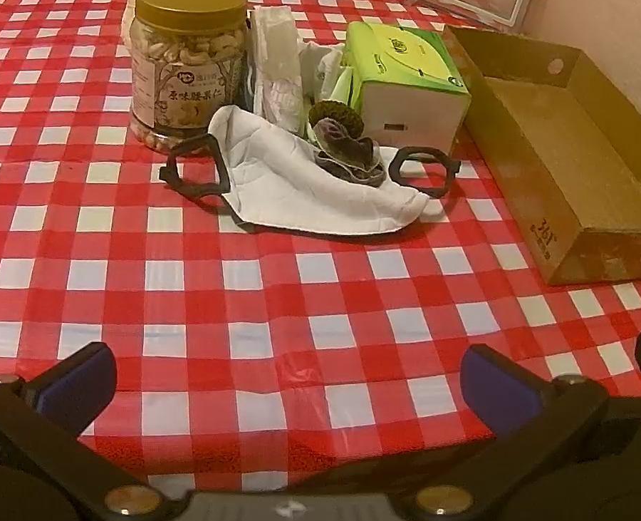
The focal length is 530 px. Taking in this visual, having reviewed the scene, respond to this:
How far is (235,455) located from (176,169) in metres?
0.24

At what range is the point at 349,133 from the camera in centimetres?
43.6

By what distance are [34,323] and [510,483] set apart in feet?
1.08

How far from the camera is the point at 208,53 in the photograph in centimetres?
39.5

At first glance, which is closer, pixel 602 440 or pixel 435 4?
pixel 602 440

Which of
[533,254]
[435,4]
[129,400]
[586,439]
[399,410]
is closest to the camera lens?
[586,439]

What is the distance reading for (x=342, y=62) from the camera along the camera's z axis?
49.1cm

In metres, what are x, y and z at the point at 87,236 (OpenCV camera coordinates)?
(-0.174, -0.016, 0.373)

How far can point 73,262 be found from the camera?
1.164 feet

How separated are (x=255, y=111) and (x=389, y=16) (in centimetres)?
39.9

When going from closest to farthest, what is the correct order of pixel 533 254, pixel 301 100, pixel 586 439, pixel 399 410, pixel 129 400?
pixel 586 439 < pixel 129 400 < pixel 399 410 < pixel 533 254 < pixel 301 100

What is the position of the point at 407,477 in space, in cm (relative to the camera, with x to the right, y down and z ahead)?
(5.5, 13.7, 31.4)

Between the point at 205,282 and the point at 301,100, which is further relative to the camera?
the point at 301,100

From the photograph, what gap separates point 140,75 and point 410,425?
0.34 m

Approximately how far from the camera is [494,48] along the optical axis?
0.61 metres

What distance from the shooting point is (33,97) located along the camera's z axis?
1.553 ft

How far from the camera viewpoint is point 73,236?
37.0 centimetres

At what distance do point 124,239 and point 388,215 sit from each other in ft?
0.66

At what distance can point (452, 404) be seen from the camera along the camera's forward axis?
32.9 centimetres

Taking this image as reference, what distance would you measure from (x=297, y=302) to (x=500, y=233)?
0.20 meters

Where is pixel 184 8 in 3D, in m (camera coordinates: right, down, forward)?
(-0.103, -0.191, 0.363)

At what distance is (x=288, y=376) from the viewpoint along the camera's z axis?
1.072 ft

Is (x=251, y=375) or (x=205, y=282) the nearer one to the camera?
(x=251, y=375)
